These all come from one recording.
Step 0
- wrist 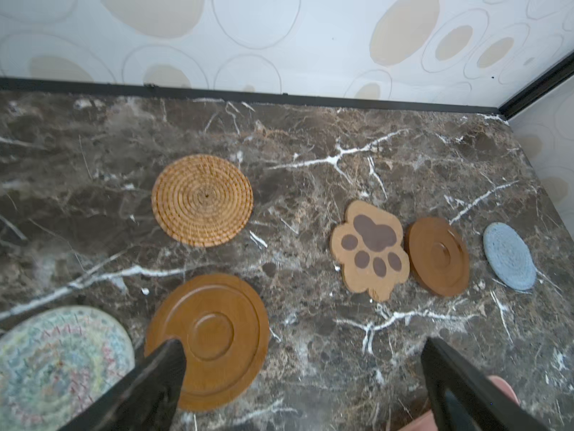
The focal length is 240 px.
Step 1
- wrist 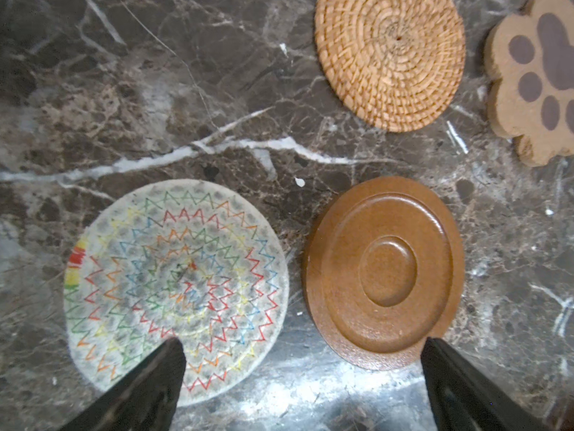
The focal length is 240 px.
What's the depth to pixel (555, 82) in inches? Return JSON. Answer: {"result_in": 7}
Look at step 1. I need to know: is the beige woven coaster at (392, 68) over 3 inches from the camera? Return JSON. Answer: {"result": true}
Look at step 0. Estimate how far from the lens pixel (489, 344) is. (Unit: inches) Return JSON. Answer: {"result_in": 12}
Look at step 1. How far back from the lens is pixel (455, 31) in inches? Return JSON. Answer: {"result_in": 6}
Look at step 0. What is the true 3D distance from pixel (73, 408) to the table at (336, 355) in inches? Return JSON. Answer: {"result_in": 9}
